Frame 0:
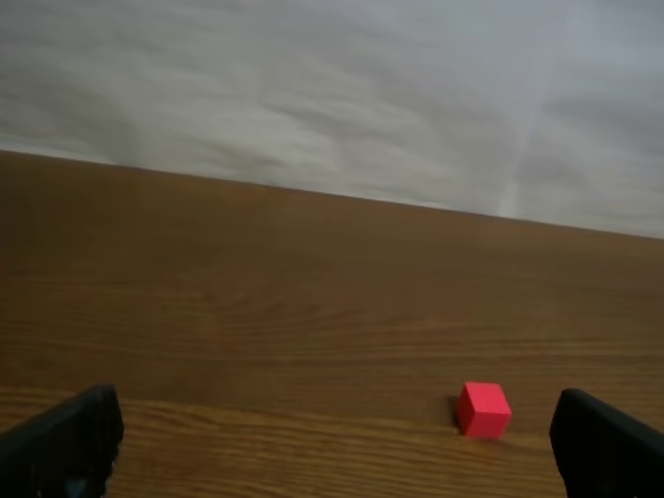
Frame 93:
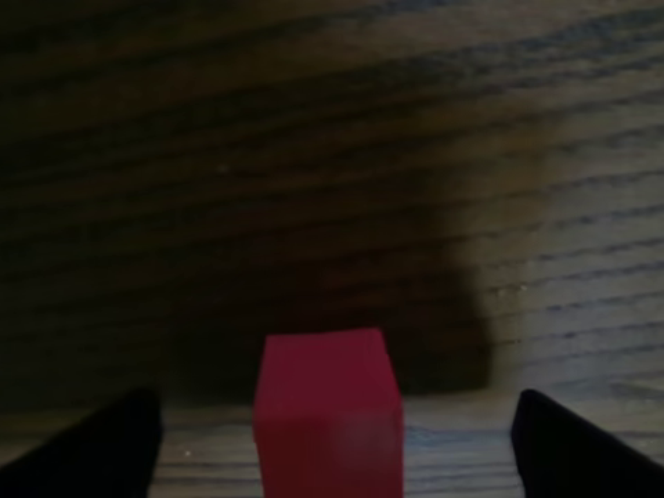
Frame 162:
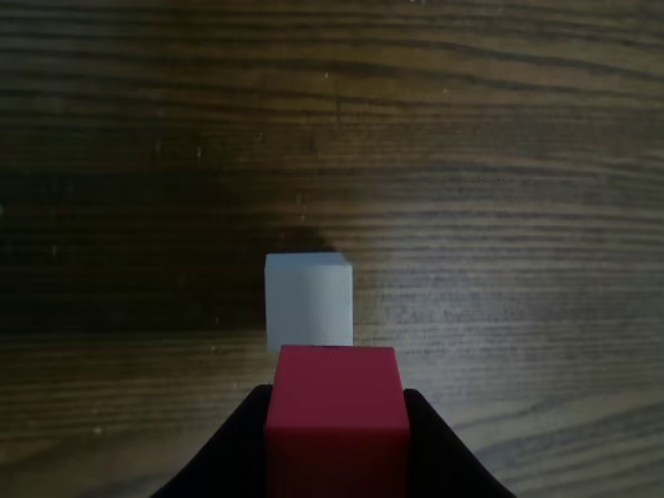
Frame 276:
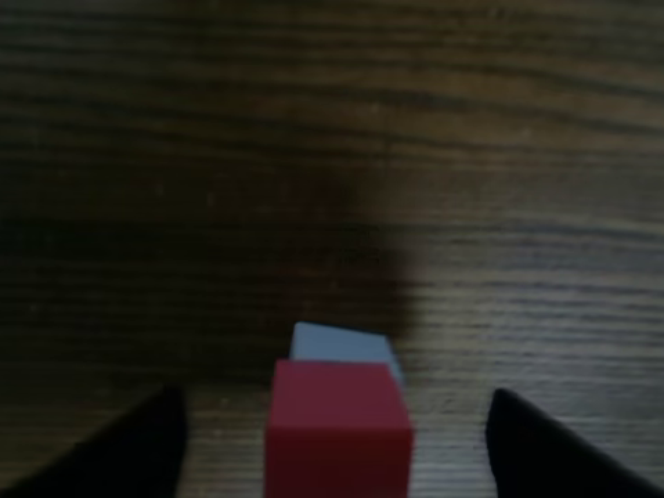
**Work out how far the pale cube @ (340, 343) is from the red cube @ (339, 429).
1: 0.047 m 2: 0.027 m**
1: 0.047 m

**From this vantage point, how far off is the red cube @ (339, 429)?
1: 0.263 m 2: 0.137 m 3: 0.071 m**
3: 0.071 m

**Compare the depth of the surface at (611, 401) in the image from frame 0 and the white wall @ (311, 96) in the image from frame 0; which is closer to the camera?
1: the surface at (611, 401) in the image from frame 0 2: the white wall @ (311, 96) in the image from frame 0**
1: the surface at (611, 401) in the image from frame 0

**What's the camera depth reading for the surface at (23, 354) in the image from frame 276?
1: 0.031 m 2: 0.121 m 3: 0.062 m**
2: 0.121 m

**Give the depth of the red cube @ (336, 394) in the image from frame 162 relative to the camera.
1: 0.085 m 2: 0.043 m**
1: 0.085 m

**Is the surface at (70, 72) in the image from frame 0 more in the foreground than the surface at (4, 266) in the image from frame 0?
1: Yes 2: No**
2: No

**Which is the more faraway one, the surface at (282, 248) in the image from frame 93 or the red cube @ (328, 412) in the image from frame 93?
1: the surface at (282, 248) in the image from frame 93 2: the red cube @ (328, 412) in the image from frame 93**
1: the surface at (282, 248) in the image from frame 93

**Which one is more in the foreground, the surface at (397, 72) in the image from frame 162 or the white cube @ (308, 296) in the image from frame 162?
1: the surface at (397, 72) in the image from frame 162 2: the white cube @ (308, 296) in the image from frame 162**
2: the white cube @ (308, 296) in the image from frame 162

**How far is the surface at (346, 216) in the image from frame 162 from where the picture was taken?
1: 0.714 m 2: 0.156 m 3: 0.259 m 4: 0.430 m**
2: 0.156 m

